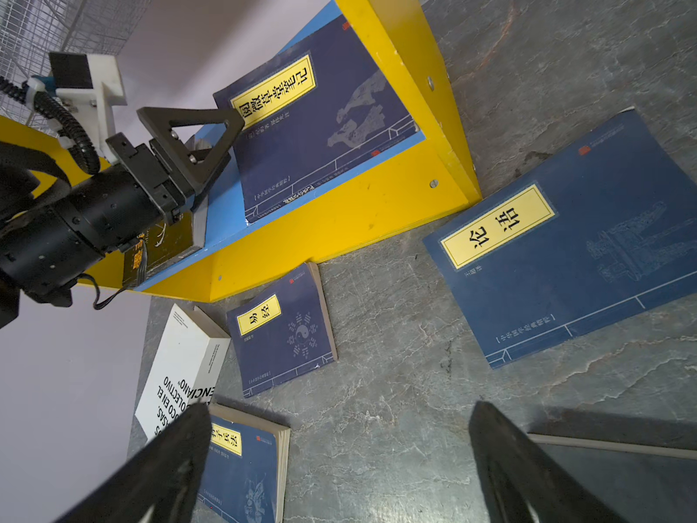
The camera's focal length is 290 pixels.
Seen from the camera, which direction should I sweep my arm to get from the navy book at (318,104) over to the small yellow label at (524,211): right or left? right
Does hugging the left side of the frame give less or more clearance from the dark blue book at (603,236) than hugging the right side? more
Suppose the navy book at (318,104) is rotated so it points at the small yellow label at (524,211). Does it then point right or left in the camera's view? right
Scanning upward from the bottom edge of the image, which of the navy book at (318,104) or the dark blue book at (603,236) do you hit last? the navy book
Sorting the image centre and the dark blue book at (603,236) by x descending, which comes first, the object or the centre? the object
